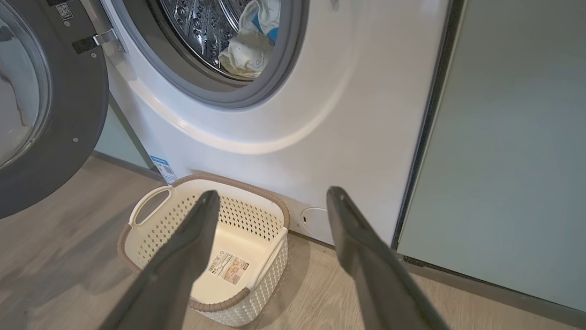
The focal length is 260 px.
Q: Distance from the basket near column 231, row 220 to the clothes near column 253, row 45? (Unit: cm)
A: roughly 37.5 cm
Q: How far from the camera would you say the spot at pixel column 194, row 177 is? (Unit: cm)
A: roughly 55.9 cm
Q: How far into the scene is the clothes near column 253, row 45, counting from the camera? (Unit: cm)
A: roughly 45.8 cm
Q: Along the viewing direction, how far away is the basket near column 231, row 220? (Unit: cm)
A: roughly 60.0 cm
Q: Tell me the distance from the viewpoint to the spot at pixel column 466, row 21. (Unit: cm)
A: roughly 20.8 cm
